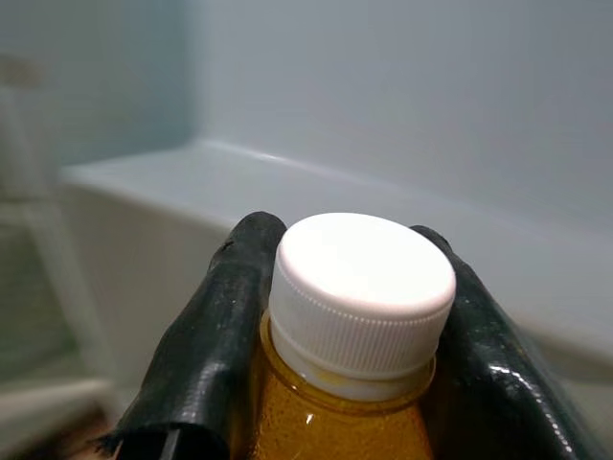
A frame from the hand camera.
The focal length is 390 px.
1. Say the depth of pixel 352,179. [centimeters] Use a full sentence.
From the viewpoint of this photo, pixel 352,179 is 21.7 cm away.
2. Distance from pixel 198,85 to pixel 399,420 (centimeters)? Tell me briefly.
The Euclidean distance from pixel 399,420 to pixel 198,85 measures 23.0 cm.
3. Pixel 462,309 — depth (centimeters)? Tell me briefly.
The range from the camera to pixel 462,309 is 6.4 cm.
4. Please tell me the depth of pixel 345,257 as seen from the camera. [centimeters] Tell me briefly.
Pixel 345,257 appears at a camera distance of 6.2 cm.
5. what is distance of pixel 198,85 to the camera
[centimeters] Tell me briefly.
The depth of pixel 198,85 is 24.0 cm.
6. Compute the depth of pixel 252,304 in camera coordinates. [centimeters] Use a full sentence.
The estimated depth of pixel 252,304 from the camera is 6.2 cm.
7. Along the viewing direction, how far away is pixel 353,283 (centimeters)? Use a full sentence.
The distance between the camera and pixel 353,283 comes out to 5.6 cm.
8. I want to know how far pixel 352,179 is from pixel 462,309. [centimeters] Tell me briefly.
The straight-line distance between pixel 352,179 and pixel 462,309 is 15.8 cm.
